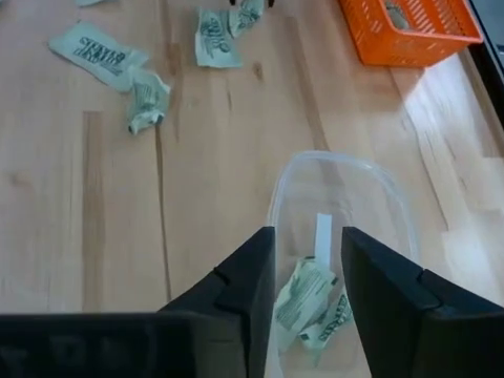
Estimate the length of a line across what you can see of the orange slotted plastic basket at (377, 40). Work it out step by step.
Real span ≈ 12.1 cm
Opposite edges: (351, 33), (480, 33)
Span in the image = 480 − 351 = 129 px
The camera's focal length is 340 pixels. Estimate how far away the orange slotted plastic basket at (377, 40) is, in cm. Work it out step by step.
Depth = focal length × real span ÷ span in the image = 340 × 12.1 ÷ 129 = 31.9 cm
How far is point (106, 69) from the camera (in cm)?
23.4
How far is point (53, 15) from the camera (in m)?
0.238
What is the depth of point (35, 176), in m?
0.197
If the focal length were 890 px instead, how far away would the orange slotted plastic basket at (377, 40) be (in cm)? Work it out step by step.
Depth = focal length × real span ÷ span in the image = 890 × 12.1 ÷ 129 = 83.5 cm
